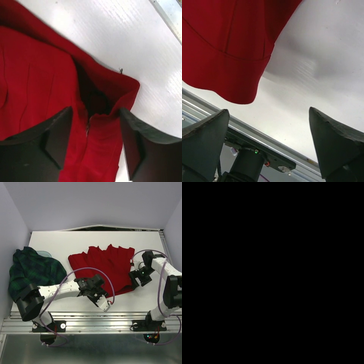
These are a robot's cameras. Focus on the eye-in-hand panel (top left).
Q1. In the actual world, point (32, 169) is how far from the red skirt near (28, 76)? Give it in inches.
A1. Around 7.0 inches.

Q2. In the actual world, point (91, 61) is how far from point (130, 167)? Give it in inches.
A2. Around 5.1 inches.

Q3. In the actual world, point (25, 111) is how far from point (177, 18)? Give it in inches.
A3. Around 10.0 inches.

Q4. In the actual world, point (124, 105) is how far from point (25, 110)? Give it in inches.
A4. Around 7.0 inches.

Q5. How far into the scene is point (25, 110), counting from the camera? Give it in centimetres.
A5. The camera is 26.0 centimetres from point (25, 110).

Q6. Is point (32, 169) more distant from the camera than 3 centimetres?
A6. Yes

